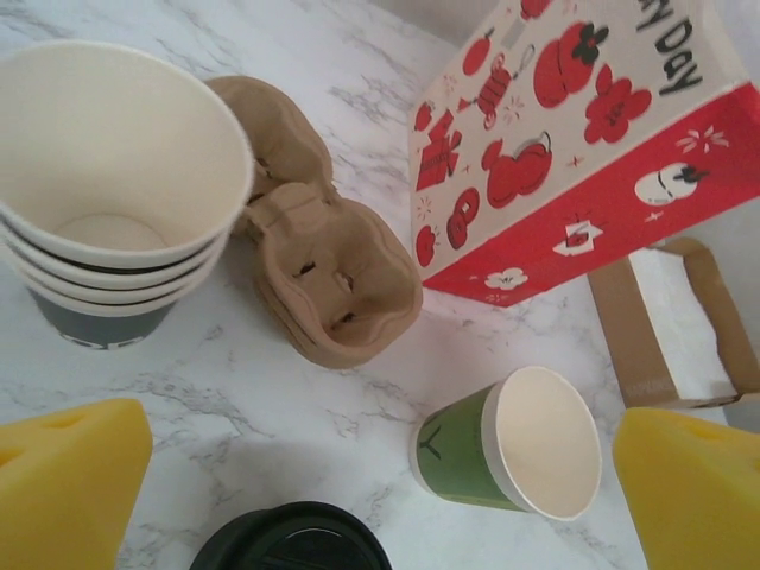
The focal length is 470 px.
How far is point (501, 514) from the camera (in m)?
0.367
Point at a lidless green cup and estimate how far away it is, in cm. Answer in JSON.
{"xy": [515, 445], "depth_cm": 33.0}
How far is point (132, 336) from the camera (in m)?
0.249
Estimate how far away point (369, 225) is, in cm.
33.2
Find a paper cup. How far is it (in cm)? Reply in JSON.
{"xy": [127, 160], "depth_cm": 20.9}
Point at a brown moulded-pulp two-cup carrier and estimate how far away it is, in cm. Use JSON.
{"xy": [336, 278], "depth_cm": 34.4}
